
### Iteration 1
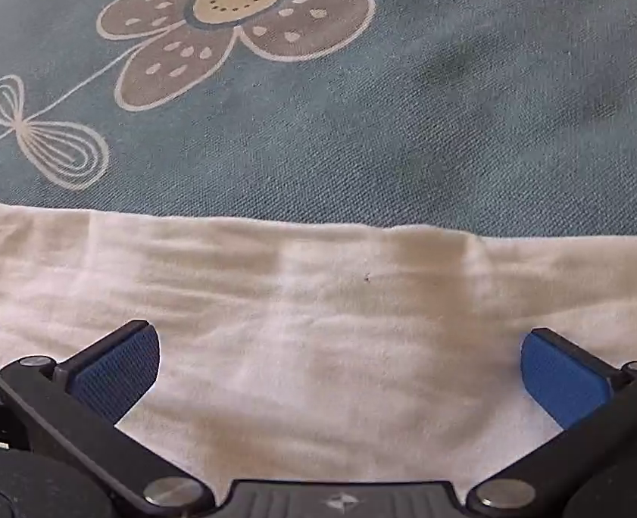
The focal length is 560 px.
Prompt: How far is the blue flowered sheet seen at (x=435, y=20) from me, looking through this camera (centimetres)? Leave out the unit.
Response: 21.9

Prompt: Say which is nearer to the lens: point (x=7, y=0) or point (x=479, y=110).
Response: point (x=479, y=110)


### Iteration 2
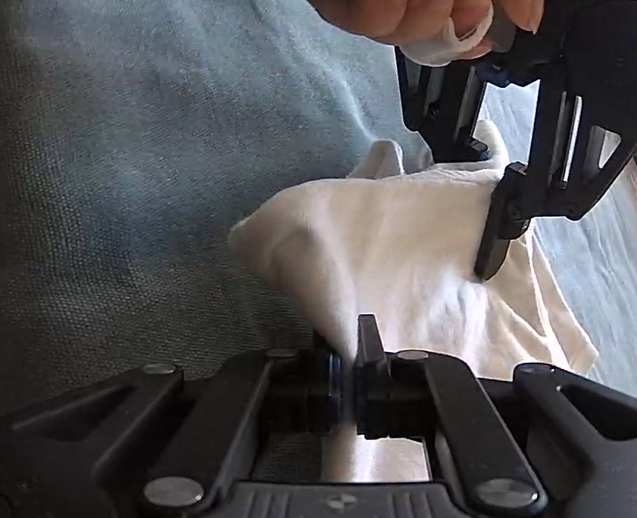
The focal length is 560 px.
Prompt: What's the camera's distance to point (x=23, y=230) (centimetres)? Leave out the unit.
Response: 14.3

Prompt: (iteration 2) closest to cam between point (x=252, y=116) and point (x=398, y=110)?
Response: point (x=252, y=116)


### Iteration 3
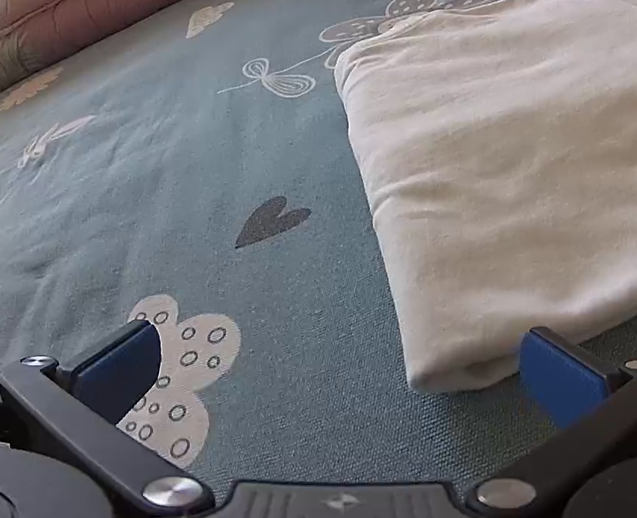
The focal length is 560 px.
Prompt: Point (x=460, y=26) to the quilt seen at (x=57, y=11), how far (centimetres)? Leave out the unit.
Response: 91.9

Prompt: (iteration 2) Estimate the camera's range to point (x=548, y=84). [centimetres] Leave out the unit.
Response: 18.7

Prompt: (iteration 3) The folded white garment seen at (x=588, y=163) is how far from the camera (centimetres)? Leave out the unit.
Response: 19.6

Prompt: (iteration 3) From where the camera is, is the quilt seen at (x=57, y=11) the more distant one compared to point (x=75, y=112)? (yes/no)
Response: Yes

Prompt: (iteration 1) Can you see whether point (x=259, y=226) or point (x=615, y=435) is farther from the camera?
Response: point (x=259, y=226)

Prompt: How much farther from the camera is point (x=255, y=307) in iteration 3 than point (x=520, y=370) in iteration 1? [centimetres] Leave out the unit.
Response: 11.3

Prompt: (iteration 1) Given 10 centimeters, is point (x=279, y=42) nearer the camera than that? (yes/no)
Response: No

